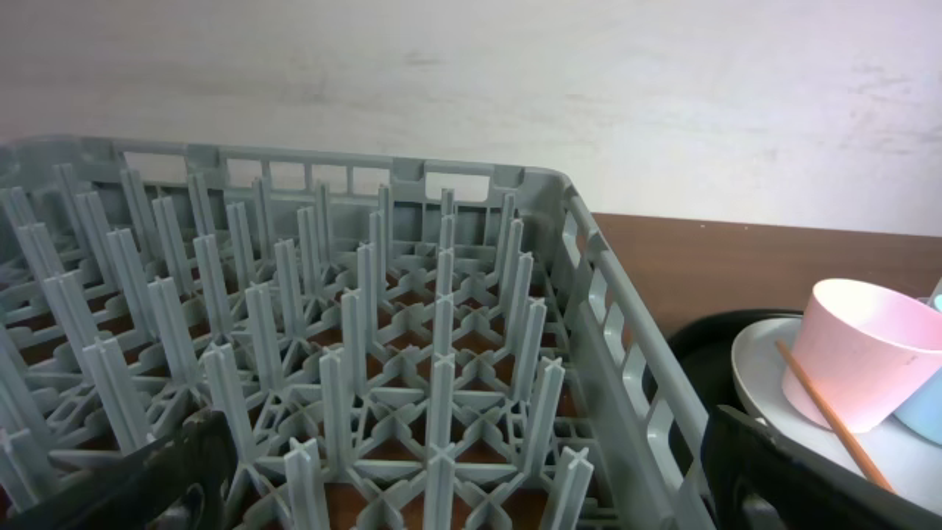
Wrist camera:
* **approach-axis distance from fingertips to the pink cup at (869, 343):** 0.160 meters
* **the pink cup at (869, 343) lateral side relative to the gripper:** Right
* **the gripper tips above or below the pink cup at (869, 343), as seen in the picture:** Below
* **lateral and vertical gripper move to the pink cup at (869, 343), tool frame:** 0.234 meters to the right; 0.091 meters down
